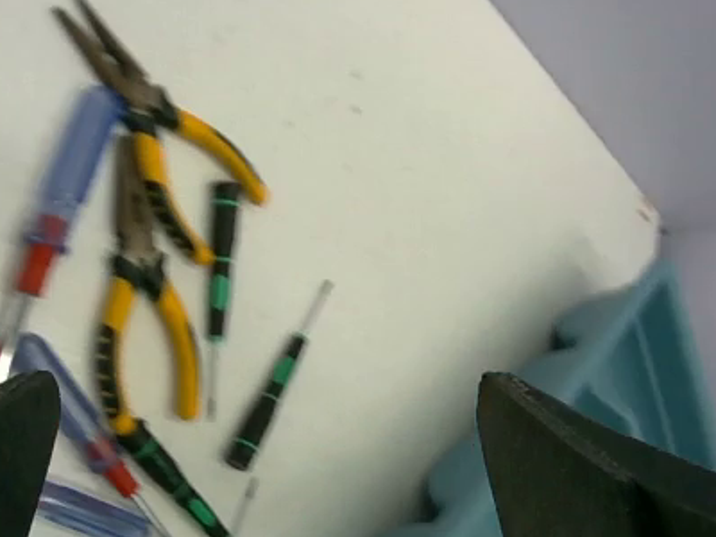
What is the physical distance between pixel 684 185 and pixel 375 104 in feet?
1.597

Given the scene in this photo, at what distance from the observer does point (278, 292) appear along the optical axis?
0.462 meters

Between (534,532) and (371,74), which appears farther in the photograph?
(371,74)

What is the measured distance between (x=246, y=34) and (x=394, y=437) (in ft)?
1.011

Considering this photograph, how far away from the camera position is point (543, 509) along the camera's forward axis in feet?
0.371

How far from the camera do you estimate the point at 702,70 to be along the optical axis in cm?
71.0

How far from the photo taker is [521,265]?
0.687 meters

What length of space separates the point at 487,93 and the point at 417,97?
4.19 inches

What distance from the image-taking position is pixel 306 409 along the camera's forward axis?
47.0cm

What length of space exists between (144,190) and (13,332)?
0.107 meters

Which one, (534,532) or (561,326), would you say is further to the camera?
(561,326)

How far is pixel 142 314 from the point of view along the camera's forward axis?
0.385m

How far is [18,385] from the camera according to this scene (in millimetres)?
125

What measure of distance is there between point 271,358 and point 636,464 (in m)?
0.371

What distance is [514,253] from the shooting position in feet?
2.235

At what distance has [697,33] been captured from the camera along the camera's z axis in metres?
0.673

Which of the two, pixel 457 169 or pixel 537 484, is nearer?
pixel 537 484

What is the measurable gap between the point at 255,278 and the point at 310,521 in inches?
6.65

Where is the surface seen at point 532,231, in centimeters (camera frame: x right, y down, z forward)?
(17.0, -3.5, 71.0)

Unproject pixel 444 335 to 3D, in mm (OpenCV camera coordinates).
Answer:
(71, 57, 590)

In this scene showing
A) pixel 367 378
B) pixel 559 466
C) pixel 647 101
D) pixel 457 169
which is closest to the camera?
pixel 559 466

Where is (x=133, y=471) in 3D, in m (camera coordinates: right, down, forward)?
(-0.124, 0.112, 0.370)

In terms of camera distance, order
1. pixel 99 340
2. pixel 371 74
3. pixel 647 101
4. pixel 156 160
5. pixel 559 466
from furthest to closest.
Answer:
pixel 647 101
pixel 371 74
pixel 156 160
pixel 99 340
pixel 559 466
